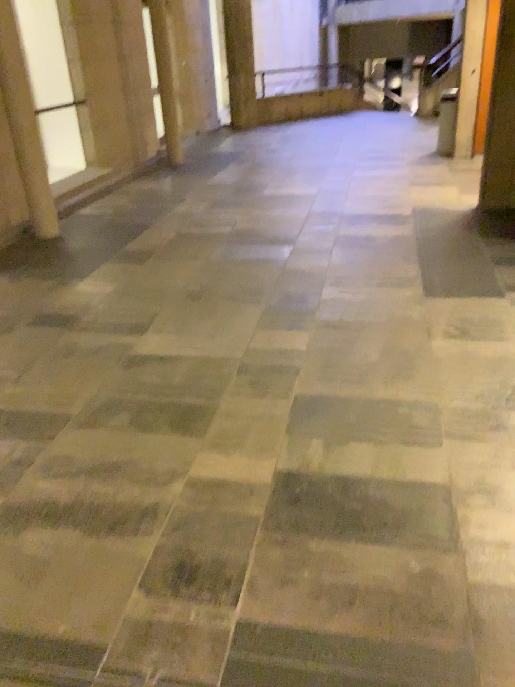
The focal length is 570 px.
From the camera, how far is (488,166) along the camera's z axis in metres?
4.64

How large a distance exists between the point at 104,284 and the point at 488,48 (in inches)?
138

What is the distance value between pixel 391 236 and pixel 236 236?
1248 mm

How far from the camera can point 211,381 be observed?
264 centimetres

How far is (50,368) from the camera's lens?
2826 millimetres

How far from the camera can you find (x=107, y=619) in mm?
1528

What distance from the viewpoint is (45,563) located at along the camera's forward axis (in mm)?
1723

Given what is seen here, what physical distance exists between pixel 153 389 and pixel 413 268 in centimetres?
209

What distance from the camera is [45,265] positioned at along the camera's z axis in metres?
4.28

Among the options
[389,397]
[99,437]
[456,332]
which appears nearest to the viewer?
[99,437]

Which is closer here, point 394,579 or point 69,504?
point 394,579

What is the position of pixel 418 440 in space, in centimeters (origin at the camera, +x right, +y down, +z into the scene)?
(61, 39, 217)

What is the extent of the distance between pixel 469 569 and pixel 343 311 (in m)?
1.82

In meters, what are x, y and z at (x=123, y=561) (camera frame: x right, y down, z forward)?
(-0.40, 0.67, 1.71)

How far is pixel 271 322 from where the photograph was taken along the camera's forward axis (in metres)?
3.16

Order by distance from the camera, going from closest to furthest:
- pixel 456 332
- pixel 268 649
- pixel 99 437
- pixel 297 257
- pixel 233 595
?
1. pixel 268 649
2. pixel 233 595
3. pixel 99 437
4. pixel 456 332
5. pixel 297 257

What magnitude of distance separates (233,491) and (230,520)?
144 mm

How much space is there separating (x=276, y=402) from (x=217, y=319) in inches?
36.7

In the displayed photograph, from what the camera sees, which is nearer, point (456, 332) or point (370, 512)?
point (370, 512)

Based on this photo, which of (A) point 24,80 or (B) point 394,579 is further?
(A) point 24,80

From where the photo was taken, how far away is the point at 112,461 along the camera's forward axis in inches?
84.6

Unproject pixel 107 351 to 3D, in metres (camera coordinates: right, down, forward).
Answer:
(-0.77, 0.08, 2.95)

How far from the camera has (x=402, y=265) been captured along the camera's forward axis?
153 inches
